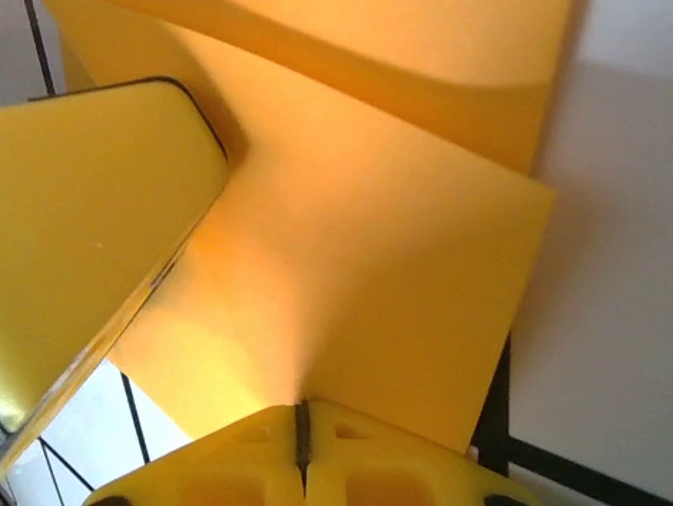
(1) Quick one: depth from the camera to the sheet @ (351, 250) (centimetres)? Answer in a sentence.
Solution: The sheet @ (351, 250) lies at roughly 7.2 centimetres from the camera.
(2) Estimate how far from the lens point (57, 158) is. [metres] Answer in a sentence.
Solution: The distance from the camera to point (57, 158) is 0.059 metres.
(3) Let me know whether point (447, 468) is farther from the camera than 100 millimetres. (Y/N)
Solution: N
